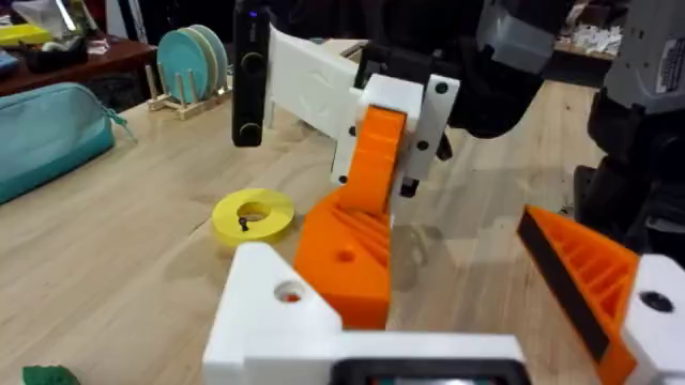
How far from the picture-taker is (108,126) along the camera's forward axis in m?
0.558

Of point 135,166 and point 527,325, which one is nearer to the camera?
point 527,325

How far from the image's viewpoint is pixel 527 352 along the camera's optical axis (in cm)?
31.7

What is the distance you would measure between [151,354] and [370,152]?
249 mm

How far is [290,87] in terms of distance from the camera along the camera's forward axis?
307 millimetres

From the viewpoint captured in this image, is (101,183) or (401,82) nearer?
(401,82)

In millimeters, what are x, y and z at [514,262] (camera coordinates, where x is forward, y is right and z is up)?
(400, 179, -68)

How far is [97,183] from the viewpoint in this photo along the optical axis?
1.604ft

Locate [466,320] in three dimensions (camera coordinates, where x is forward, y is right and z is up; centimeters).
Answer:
(34.1, 11.1, -10.8)

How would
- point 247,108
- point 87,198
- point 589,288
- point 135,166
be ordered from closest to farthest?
1. point 589,288
2. point 247,108
3. point 87,198
4. point 135,166

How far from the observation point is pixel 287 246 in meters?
0.408

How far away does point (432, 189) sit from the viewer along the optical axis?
501 mm

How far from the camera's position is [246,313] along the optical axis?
0.389 ft

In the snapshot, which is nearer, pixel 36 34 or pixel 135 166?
pixel 135 166

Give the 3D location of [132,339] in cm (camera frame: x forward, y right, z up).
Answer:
(31.5, -16.8, -11.6)

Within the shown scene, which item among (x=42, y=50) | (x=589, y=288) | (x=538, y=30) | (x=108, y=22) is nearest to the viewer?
(x=589, y=288)

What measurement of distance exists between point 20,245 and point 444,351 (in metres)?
0.462

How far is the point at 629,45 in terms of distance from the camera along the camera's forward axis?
0.330 m

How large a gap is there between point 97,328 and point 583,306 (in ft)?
1.139

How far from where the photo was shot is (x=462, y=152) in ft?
1.912

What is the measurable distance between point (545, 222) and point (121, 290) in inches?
13.73

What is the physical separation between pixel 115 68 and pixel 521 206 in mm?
1238

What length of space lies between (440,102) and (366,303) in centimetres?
14.7
